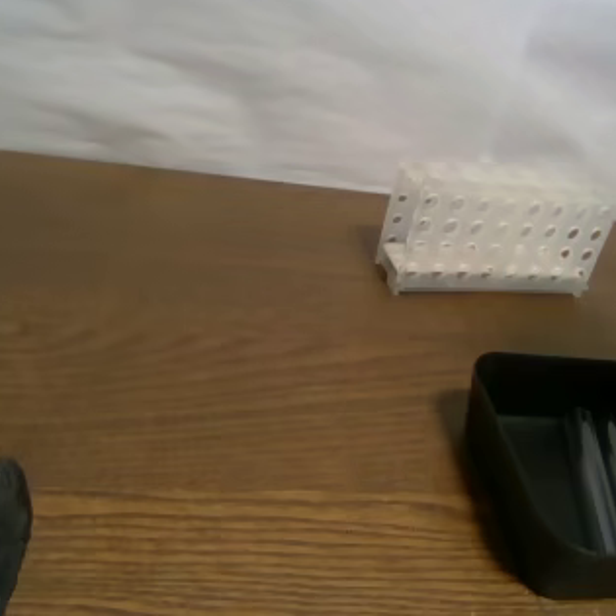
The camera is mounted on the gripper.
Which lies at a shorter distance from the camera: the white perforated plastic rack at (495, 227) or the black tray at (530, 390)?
black tray

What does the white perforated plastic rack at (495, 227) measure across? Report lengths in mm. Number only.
99

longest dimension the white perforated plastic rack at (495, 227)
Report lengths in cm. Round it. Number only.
18

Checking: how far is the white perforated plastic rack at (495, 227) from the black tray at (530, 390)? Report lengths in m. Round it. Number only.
0.15

